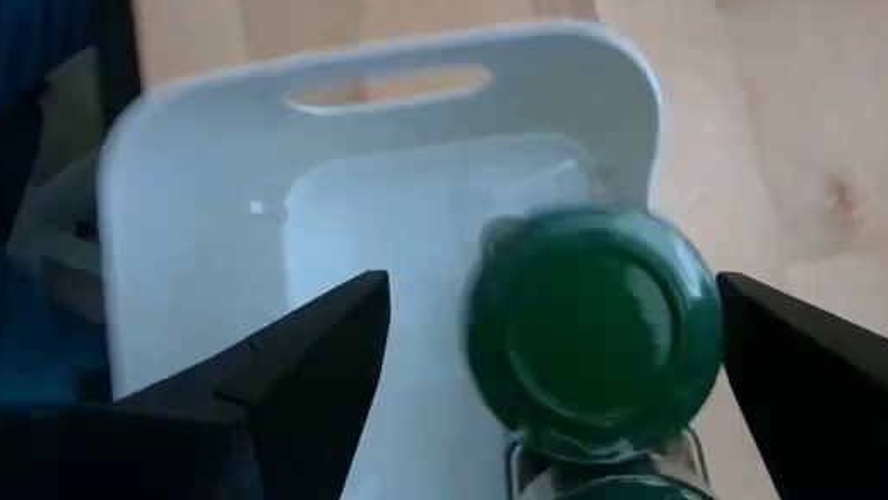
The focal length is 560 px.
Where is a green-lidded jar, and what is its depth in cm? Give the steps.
Location: (592, 324)
Opposite edges: (594, 208), (594, 463)
Size in the image = 463 - 208 = 255 px
True size ~ 4.1 cm
Distance from the camera = focal length * true size / size in the image = 560 * 4.1 / 255 = 9.0 cm
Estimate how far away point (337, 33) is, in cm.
21.8
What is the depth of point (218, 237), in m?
0.175
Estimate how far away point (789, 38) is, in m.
0.203
